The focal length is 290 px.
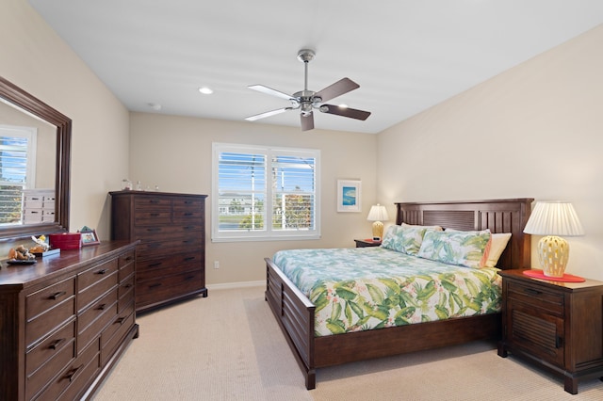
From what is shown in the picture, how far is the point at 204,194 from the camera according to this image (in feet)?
15.2

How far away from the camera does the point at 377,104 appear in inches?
161

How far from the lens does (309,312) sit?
2.17 m

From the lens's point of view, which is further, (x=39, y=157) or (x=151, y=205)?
(x=151, y=205)

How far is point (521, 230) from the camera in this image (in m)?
2.92

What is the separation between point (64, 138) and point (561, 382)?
4546mm

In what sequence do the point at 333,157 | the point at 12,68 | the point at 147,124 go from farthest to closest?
the point at 333,157, the point at 147,124, the point at 12,68

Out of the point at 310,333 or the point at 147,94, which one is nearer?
the point at 310,333

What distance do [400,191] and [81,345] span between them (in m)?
4.52

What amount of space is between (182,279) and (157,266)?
42 centimetres

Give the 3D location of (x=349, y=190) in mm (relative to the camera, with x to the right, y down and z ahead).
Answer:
(902, -187, 5430)

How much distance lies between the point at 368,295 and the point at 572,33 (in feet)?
9.28

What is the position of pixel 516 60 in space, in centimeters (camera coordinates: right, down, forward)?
(217, -141, 289)

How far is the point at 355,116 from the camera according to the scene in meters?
2.96

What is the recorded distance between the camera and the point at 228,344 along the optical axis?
2.82m

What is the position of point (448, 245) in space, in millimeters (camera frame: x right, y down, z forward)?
(1626, 497, 3180)

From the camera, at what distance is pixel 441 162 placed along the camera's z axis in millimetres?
4039

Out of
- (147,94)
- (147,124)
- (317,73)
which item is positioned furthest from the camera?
(147,124)

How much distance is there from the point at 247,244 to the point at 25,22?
3.61 m

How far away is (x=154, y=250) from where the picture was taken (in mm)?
3654

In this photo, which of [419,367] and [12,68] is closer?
[12,68]

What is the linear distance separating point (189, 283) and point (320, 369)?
243cm

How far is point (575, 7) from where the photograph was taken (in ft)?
6.99
